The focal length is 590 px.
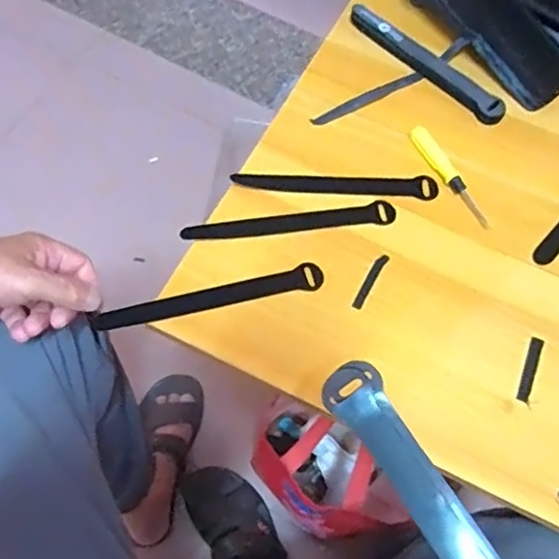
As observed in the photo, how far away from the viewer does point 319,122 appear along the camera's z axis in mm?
613

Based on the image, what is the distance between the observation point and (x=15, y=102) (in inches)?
49.27

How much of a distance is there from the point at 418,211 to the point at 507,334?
141 millimetres

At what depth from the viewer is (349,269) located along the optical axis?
0.54 m

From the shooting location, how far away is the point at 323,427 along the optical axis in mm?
734

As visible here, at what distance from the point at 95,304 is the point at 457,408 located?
31.2cm

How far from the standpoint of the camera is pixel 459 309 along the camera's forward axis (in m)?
0.53

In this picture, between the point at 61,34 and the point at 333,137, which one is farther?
the point at 61,34

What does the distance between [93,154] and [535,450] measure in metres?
1.02

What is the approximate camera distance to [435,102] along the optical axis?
62.8 cm

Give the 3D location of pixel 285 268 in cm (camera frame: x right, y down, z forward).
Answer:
(0.5, -0.9, 53.0)

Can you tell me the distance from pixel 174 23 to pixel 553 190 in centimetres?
102.5

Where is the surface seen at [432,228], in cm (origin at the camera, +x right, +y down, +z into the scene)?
(14.4, -4.8, 56.4)

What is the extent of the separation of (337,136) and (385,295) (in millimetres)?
180

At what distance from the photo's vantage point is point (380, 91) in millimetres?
630

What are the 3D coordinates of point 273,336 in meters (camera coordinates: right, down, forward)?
(-0.005, 0.049, 0.503)

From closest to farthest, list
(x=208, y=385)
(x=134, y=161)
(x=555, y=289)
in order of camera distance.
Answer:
(x=555, y=289)
(x=208, y=385)
(x=134, y=161)

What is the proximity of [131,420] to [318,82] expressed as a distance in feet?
1.41

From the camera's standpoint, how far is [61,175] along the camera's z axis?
3.930ft

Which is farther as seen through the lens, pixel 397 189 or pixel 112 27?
pixel 112 27

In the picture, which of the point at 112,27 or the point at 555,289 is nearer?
the point at 555,289

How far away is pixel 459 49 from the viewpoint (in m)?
0.65

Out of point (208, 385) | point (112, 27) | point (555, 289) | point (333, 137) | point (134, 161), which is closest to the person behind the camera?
point (555, 289)
